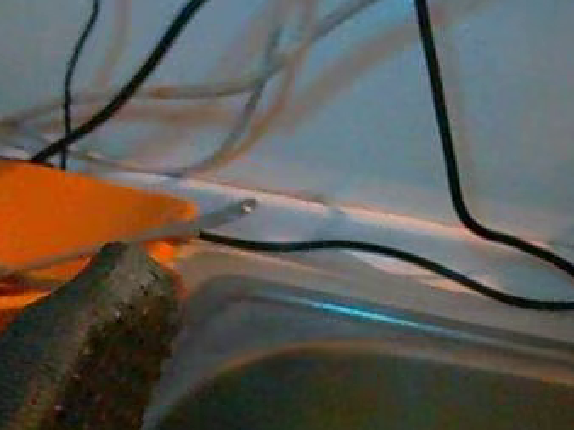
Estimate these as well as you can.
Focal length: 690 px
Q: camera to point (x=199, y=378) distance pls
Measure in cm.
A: About 30.8 centimeters.
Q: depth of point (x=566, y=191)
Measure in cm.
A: About 38.9 centimeters.
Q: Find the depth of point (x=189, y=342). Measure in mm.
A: About 333 millimeters.
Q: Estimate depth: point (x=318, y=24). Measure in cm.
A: About 38.3 centimeters.
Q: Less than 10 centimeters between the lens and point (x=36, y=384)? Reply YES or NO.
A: YES.
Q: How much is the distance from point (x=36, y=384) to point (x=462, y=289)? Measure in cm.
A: About 37.0 centimeters.
